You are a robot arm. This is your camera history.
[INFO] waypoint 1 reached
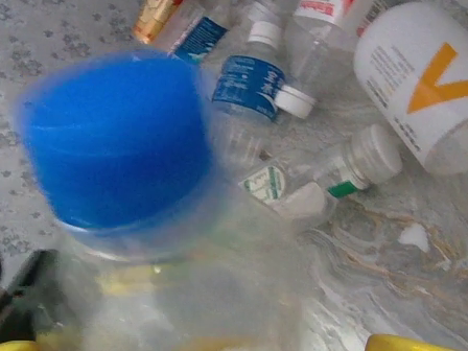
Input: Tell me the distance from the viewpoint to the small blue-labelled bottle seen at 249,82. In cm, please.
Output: 38.8 centimeters.
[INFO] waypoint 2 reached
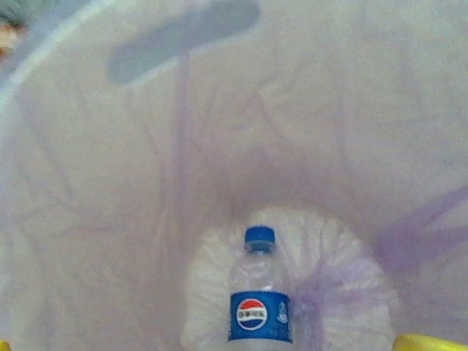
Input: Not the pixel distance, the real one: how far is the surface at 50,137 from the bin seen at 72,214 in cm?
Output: 5.1 centimeters.
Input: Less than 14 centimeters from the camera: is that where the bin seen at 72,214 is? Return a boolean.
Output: False
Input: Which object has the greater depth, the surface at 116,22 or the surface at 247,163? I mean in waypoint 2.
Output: The surface at 247,163.
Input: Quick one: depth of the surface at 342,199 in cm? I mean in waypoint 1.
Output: 34.8 centimeters.
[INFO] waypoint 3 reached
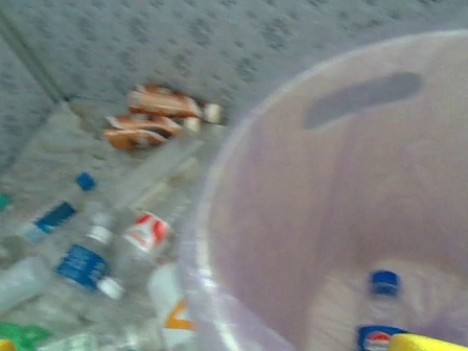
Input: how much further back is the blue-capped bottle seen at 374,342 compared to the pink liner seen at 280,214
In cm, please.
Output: 6.3 centimeters.
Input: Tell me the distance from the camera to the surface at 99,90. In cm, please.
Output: 83.9 centimeters.
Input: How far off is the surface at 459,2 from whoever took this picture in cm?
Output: 43.2 centimeters.
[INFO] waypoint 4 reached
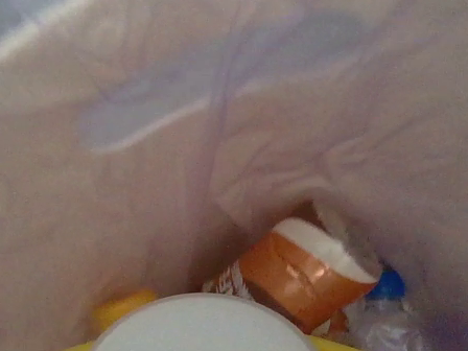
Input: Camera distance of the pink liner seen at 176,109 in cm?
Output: 12.8 centimeters.
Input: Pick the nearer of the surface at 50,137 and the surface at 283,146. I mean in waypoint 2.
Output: The surface at 50,137.
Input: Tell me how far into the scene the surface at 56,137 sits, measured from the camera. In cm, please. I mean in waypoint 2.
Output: 19.1 centimeters.
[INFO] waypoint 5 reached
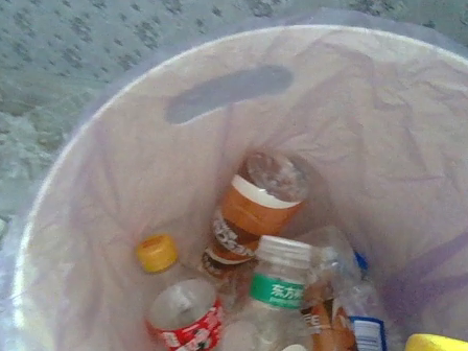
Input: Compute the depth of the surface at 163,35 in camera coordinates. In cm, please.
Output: 56.6 centimeters.
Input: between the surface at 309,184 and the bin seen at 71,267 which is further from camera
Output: The surface at 309,184.
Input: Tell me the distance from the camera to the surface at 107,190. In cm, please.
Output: 25.9 centimeters.
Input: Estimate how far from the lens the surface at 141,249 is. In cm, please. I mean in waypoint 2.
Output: 30.8 centimeters.
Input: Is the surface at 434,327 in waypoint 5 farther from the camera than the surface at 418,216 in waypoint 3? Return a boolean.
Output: False
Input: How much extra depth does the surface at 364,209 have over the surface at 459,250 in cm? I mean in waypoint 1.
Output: 5.5 centimeters.
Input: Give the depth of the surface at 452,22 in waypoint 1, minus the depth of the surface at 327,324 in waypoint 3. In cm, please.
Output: -19.5 centimeters.
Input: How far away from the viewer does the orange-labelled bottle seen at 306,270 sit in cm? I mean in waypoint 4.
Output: 20.6 centimeters.
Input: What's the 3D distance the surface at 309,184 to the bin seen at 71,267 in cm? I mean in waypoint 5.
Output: 22.9 centimeters.
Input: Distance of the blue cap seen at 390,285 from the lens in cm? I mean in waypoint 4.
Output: 30.1 centimeters.
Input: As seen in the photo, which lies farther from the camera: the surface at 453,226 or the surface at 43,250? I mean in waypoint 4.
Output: The surface at 453,226.
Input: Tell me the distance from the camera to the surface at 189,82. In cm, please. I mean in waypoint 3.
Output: 69.8 centimeters.
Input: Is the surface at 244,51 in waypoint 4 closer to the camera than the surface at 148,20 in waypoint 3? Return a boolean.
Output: True
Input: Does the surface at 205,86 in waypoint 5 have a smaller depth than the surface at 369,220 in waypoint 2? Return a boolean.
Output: True
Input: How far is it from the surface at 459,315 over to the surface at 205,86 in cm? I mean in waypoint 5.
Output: 23.3 centimeters.
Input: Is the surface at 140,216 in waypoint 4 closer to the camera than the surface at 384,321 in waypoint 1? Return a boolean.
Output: True
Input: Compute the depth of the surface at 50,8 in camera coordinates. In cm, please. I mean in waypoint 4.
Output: 8.5 centimeters.
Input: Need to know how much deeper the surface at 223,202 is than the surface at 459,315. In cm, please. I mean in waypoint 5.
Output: 6.1 centimeters.
